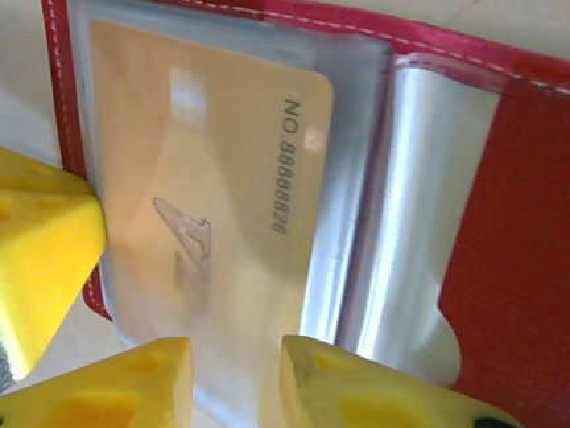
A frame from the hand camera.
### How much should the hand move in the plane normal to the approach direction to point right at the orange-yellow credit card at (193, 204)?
left 0.3 in, up 0.8 in

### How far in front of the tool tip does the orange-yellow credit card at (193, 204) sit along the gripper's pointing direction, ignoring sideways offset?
0.9 in

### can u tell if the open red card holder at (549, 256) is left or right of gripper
right

